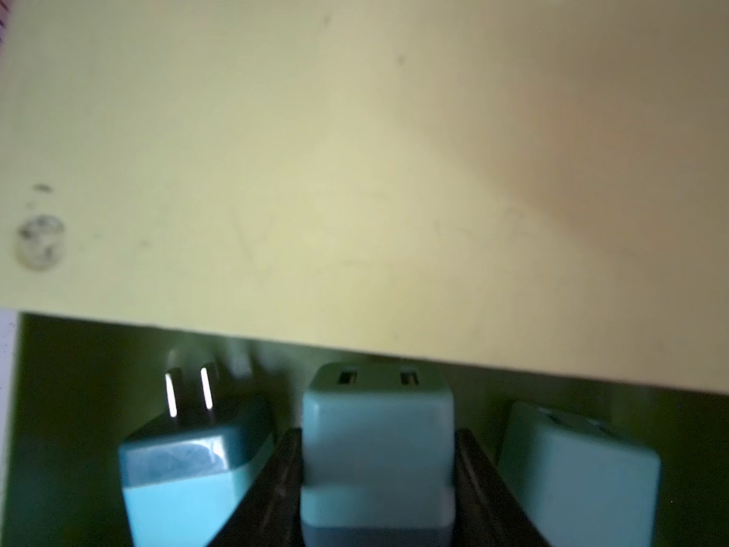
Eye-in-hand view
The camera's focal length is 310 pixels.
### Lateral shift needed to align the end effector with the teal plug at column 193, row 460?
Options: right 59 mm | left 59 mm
left 59 mm

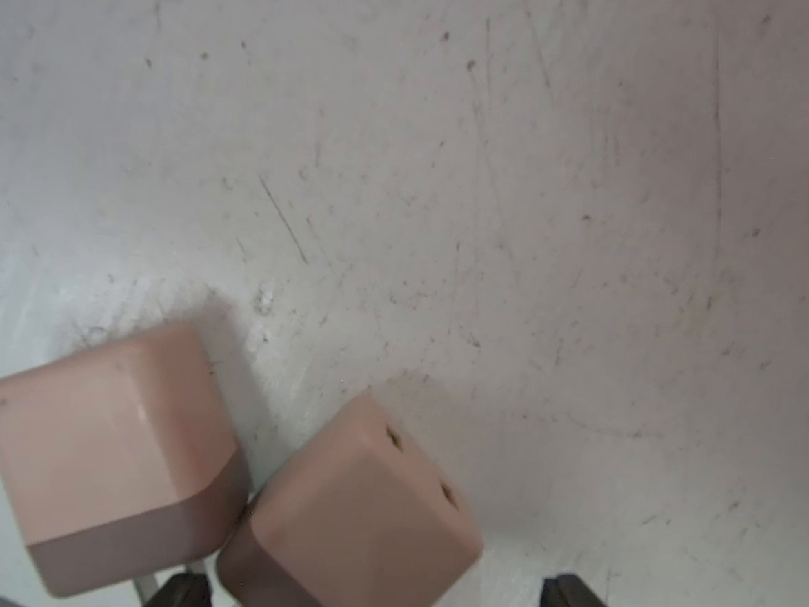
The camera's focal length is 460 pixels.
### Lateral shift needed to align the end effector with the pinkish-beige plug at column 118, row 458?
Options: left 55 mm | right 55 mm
left 55 mm

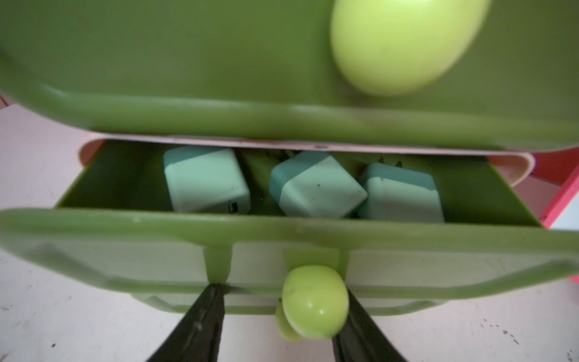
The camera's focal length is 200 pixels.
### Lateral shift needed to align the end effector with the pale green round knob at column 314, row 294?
Right 11 mm

